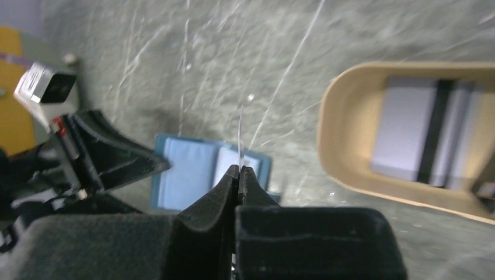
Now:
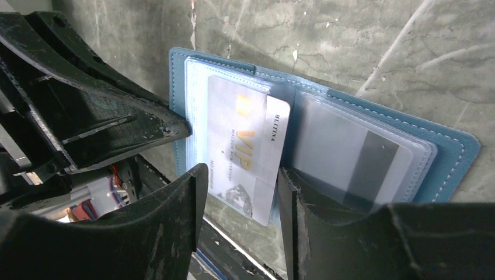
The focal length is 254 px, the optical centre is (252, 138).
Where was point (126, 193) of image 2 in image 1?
hidden
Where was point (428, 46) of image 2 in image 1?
[262, 139]
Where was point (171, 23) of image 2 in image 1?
[168, 125]
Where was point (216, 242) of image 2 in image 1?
hidden
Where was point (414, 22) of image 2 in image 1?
[257, 132]
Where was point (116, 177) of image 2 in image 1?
hidden
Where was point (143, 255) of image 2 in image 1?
on the gripper
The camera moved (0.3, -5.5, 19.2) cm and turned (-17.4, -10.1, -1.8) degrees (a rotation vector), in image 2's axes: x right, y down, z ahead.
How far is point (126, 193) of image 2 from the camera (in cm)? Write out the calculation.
Same point in image 1: hidden, so can't triangulate
Depth by eye: about 40.0 cm
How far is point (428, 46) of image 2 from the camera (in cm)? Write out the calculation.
Same point in image 1: (262, 139)
Lens distortion: small
Corrected for the turn = (262, 139) rotated by (17.4, 10.1, 1.8) degrees = (311, 59)
Disparity in x = 311 - 428 = -117 px
Pixels from centre = 311 - 252 = 59 px
Depth = (focal length * move right - pixels from centre * move ahead) / disparity = (254 * 0.3 - 59 * 19.2) / (-117) = (76.2 - 1132.8) / (-117) = -1056.6 / (-117) = 9.0 cm
